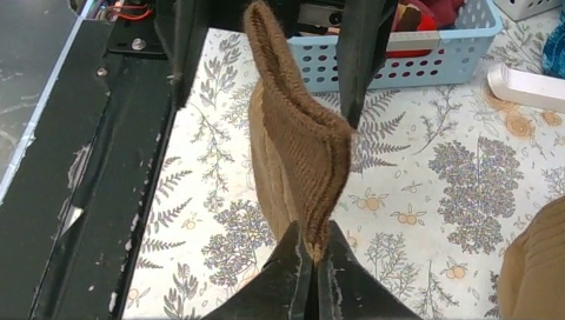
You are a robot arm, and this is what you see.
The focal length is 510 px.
depth of the spot at 15,40 - 0.578 metres
the spot at 557,162 distance from viewpoint - 0.481 metres
sensor-to-spot at 144,264 distance - 0.430 metres
farther one between the spot at 52,32 and the spot at 277,292 - The spot at 52,32
the spot at 108,2 z-depth - 0.615 metres
the spot at 78,258 distance to camera - 0.432 metres
the spot at 108,2 distance from the spot at 15,40 - 0.110 metres
